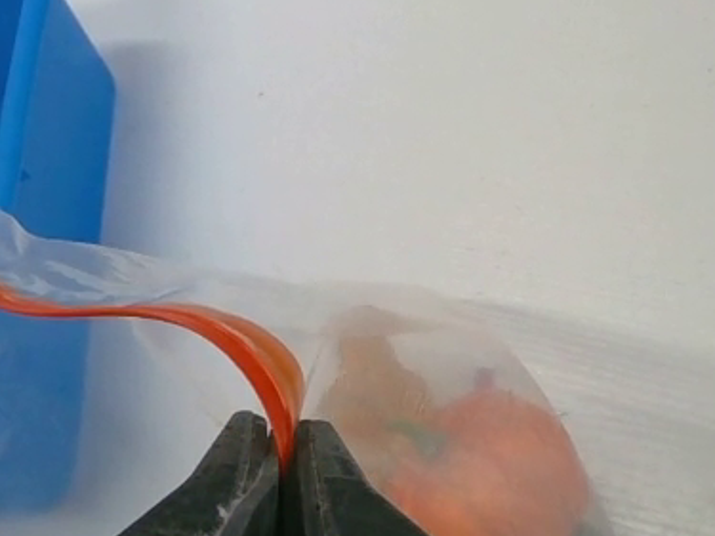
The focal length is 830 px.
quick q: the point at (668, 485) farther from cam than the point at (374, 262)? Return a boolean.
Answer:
False
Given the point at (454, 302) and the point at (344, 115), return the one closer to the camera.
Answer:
The point at (454, 302)
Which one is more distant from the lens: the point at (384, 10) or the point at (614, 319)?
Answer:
The point at (384, 10)
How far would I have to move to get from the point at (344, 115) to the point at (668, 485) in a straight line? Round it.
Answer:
29 cm
